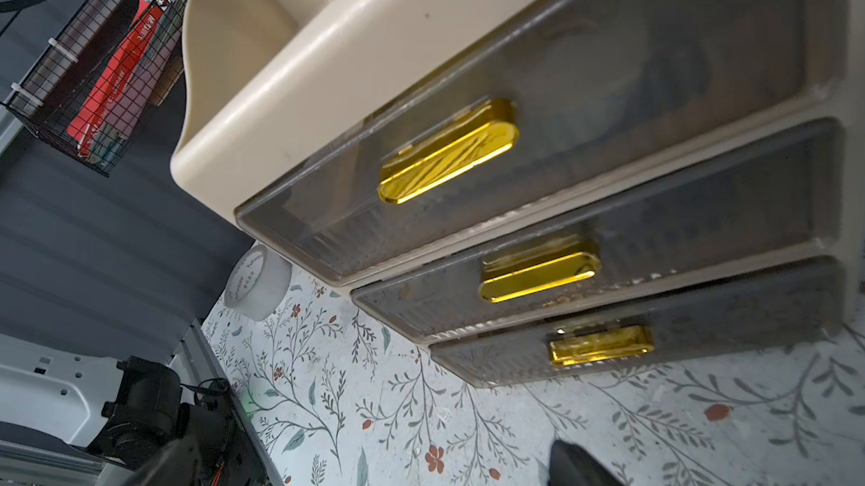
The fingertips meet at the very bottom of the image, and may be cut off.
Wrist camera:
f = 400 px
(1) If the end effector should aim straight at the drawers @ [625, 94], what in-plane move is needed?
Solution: right: 6.9 cm, up: 7.2 cm
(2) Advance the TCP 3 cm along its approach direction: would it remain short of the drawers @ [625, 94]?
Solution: yes
